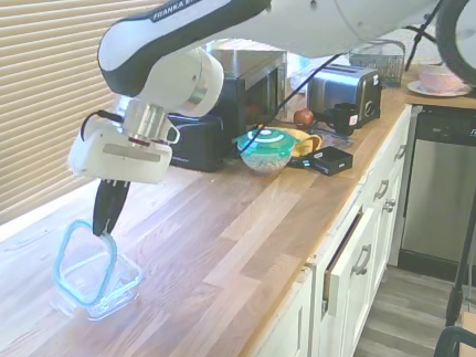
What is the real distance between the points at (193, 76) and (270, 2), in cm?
16.6
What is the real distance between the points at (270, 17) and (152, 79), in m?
0.168
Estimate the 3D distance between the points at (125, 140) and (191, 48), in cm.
22.2
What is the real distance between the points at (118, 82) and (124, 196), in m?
0.236
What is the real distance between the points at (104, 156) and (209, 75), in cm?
19.3
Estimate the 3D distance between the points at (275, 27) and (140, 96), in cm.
20.2
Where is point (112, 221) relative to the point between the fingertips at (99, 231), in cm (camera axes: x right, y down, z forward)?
2.0, -1.6, -0.1
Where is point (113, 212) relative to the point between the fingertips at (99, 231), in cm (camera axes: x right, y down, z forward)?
2.3, -3.1, -0.7
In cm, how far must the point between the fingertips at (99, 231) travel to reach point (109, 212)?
4.0
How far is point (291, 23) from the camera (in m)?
0.444
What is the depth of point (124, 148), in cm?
67.2
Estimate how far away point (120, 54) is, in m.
0.521
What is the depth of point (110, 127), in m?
0.632
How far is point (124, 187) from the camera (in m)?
0.711
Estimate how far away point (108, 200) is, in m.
0.691
